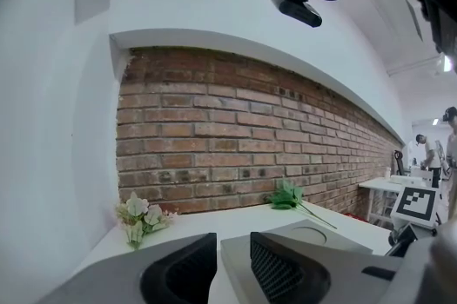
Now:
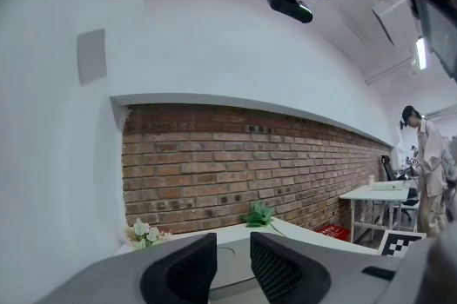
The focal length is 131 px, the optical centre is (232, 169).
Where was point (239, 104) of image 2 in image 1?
[272, 58]
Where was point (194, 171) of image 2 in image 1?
[211, 134]
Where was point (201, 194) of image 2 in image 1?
[218, 165]
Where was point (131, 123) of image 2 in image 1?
[133, 71]
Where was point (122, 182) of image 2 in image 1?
[115, 145]
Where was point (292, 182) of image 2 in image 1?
[320, 161]
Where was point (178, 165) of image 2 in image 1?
[191, 124]
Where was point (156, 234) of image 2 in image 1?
[157, 214]
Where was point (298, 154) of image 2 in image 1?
[327, 130]
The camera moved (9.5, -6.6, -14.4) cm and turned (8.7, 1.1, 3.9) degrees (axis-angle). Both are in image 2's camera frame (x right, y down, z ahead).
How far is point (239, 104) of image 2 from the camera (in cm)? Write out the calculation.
In image 1: (272, 58)
Lens distortion: too large to triangulate
Depth by eye ≈ 68.5 cm
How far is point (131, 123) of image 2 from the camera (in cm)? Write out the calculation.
In image 1: (133, 71)
Lens distortion: too large to triangulate
Depth by eye ≈ 56.4 cm
